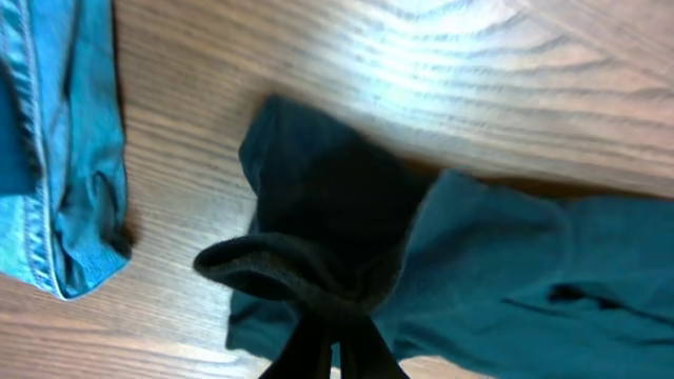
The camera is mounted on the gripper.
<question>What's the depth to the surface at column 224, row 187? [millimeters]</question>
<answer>210 millimeters</answer>
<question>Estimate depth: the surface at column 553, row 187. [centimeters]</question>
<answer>22.8 centimeters</answer>
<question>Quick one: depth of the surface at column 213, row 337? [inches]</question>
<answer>9.9 inches</answer>
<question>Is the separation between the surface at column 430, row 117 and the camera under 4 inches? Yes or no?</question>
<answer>No</answer>
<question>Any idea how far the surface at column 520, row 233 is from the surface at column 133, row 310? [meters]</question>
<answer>0.271 meters</answer>
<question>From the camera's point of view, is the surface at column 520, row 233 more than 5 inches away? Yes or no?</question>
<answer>Yes</answer>
